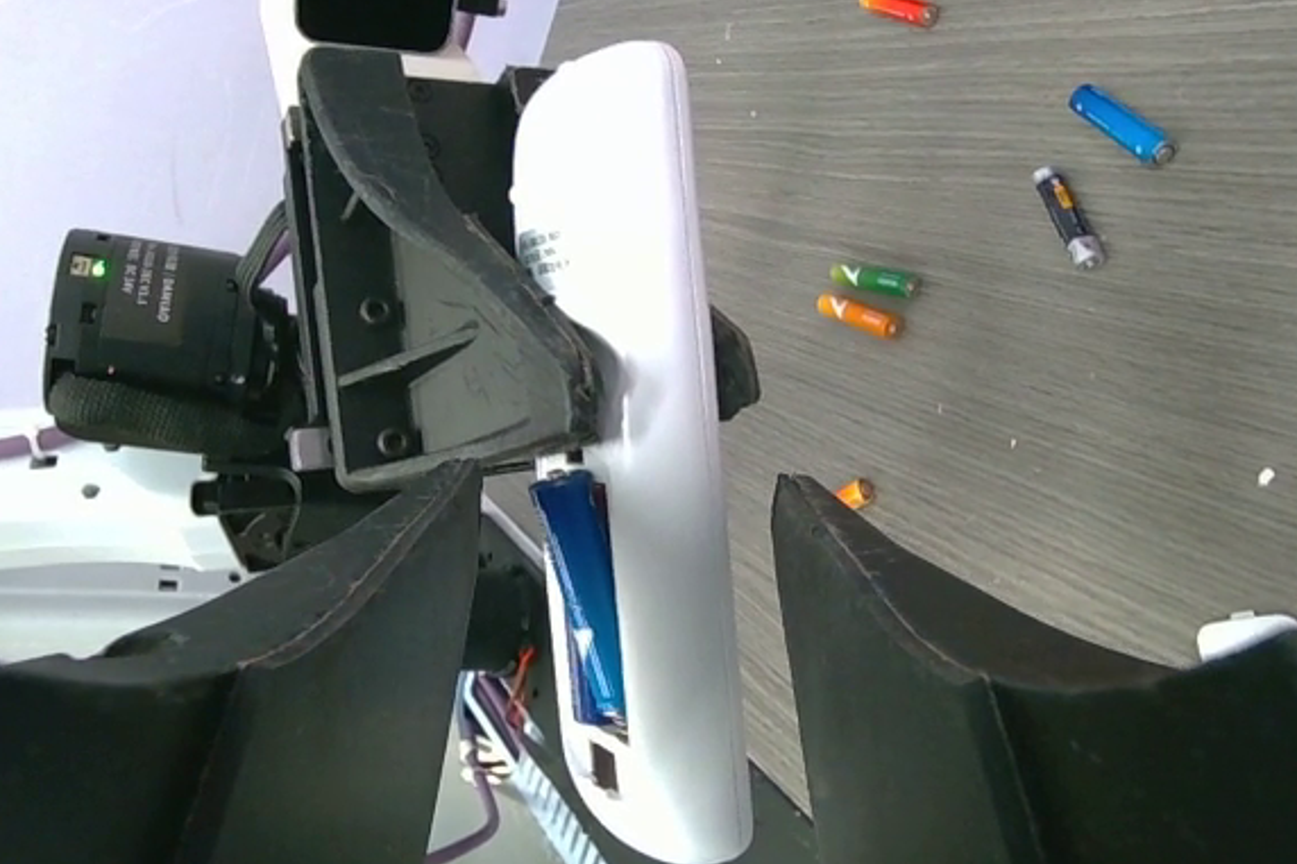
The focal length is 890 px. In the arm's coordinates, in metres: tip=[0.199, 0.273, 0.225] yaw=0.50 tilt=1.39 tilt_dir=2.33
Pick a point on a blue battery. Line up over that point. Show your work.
Blue battery: pixel (1128, 130)
Spot straight below the gripper: (623, 487)
Error right in the image ≈ 0.020 m
Error up in the image ≈ 0.149 m
Image right, in the arm's axes = (cos(yaw), sin(yaw)) = (cos(0.50), sin(0.50)) = (0.878, 0.479)
Image up, in the arm's axes = (-sin(yaw), cos(yaw)) = (-0.479, 0.878)
Move = error right × image right + error up × image up = 0.020 × (0.878, 0.479) + 0.149 × (-0.479, 0.878) = (-0.054, 0.140) m
New position = tip + move = (0.199, 0.273) + (-0.054, 0.140) = (0.145, 0.413) m
Length of the move = √((-0.054)² + 0.140²) = 0.150 m
Lined up before the move (within 0.02 m)? 0.150 ≥ 0.02, so no
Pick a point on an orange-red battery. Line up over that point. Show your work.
Orange-red battery: pixel (876, 1)
Spot straight below the gripper: (623, 487)
Error right in the image ≈ -0.066 m (as if seen from straight overhead; perspective puts the point's pixel right of the landing spot)
Error up in the image ≈ 0.269 m
Image right, in the arm's axes = (cos(yaw), sin(yaw)) = (cos(0.50), sin(0.50)) = (0.878, 0.479)
Image up, in the arm's axes = (-sin(yaw), cos(yaw)) = (-0.479, 0.878)
Move = error right × image right + error up × image up = -0.066 × (0.878, 0.479) + 0.269 × (-0.479, 0.878) = (-0.187, 0.205) m
New position = tip + move = (0.199, 0.273) + (-0.187, 0.205) = (0.012, 0.478) m
Length of the move = √((-0.187)² + 0.205²) = 0.277 m
Lined up before the move (within 0.02 m)? 0.277 ≥ 0.02, so no
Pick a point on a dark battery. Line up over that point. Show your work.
Dark battery: pixel (1082, 246)
Spot straight below the gripper: (623, 487)
Error right in the image ≈ -0.004 m
Error up in the image ≈ 0.116 m
Image right, in the arm's axes = (cos(yaw), sin(yaw)) = (cos(0.50), sin(0.50)) = (0.878, 0.479)
Image up, in the arm's axes = (-sin(yaw), cos(yaw)) = (-0.479, 0.878)
Move = error right × image right + error up × image up = -0.004 × (0.878, 0.479) + 0.116 × (-0.479, 0.878) = (-0.059, 0.100) m
New position = tip + move = (0.199, 0.273) + (-0.059, 0.100) = (0.140, 0.373) m
Length of the move = √((-0.059)² + 0.100²) = 0.116 m
Lined up before the move (within 0.02 m)? 0.116 ≥ 0.02, so no
